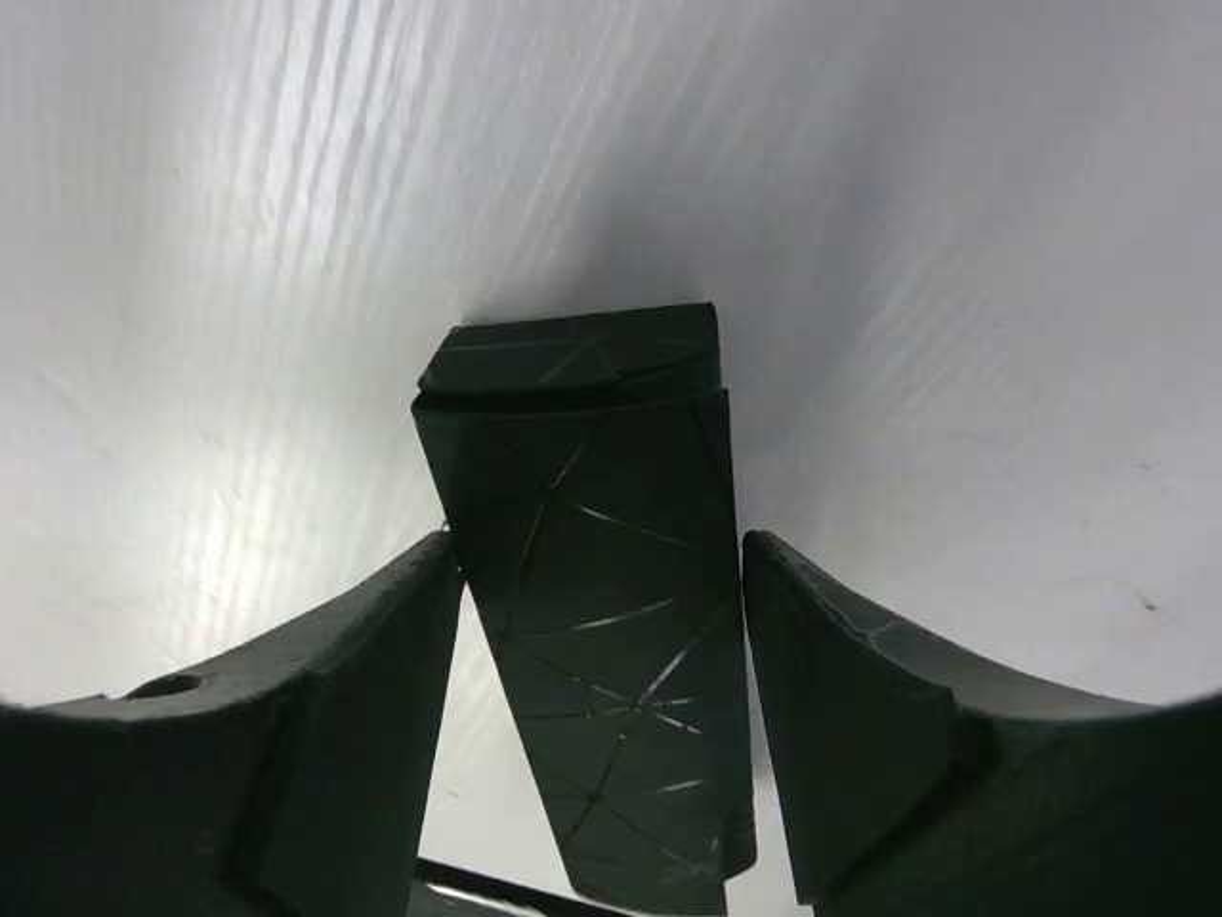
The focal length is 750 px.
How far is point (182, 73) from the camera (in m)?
0.126
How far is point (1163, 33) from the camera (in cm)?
11.7
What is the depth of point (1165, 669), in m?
0.195
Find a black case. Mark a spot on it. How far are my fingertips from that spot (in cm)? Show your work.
Where the fingertips would meet: pixel (601, 545), depth ≈ 14.9 cm
Black case: pixel (592, 631), depth ≈ 14.8 cm
Forward = object depth - fingertip depth = 14.8 - 14.9 = -0.1 cm
Right of the fingertips ≈ -0.2 cm
Down from the fingertips ≈ 1.7 cm
Distance = sqrt(forward^2 + right^2 + down^2) = sqrt((-0.1)^2 + (-0.2)^2 + 1.7^2) = 1.7 cm
